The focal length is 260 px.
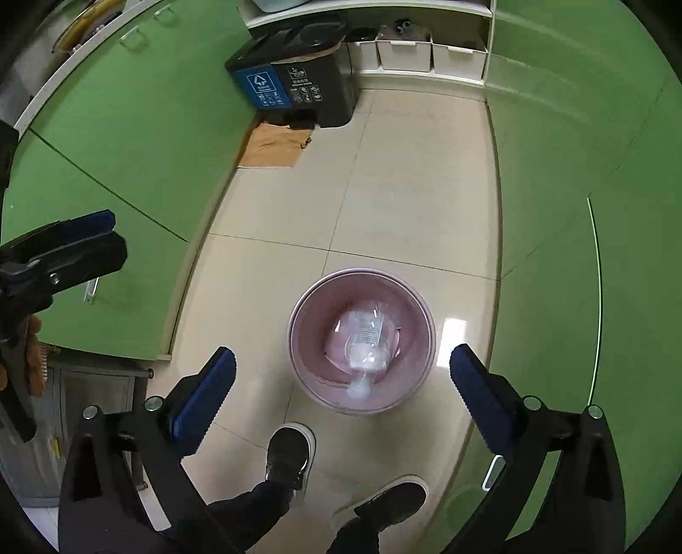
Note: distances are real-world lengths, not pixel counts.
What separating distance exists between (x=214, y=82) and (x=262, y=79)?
6.76 inches

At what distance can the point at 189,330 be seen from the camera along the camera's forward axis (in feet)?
2.493

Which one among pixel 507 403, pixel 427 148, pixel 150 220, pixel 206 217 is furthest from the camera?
pixel 206 217

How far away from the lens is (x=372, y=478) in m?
0.515

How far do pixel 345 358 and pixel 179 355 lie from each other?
0.614 meters

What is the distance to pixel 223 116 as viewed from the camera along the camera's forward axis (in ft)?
2.466

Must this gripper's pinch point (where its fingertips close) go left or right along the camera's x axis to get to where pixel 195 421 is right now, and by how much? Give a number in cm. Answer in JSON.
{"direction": "left", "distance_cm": 5.1}

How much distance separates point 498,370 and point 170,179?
97.1cm

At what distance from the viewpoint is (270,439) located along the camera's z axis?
60.2 centimetres

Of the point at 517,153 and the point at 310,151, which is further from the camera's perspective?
the point at 310,151

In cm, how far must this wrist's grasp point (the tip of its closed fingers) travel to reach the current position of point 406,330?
36.4

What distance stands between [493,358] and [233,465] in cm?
77.7

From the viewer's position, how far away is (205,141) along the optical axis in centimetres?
71.3

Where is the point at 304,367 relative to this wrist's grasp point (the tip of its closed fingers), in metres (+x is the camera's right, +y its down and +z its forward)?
(-0.061, 0.109, 0.268)

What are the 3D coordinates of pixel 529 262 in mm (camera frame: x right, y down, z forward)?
(331, -23, 375)

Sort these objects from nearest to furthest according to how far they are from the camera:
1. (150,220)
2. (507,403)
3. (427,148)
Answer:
1. (507,403)
2. (150,220)
3. (427,148)

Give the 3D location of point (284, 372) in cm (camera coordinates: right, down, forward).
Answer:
(-15.3, 25.7, 65.3)

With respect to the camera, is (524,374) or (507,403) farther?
(524,374)

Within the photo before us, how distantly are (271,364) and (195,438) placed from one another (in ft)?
2.115

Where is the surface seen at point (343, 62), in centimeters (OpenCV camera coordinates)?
(0.7, -71.3, 66.4)

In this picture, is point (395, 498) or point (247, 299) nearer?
point (395, 498)

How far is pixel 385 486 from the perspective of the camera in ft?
1.635

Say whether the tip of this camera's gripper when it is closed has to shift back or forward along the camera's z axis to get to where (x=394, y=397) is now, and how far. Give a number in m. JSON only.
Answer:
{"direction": "forward", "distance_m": 0.208}

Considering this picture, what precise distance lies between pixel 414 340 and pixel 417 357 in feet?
0.136

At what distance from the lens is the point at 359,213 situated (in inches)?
29.12

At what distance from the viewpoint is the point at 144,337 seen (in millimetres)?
638

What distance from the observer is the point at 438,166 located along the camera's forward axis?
2.391 ft
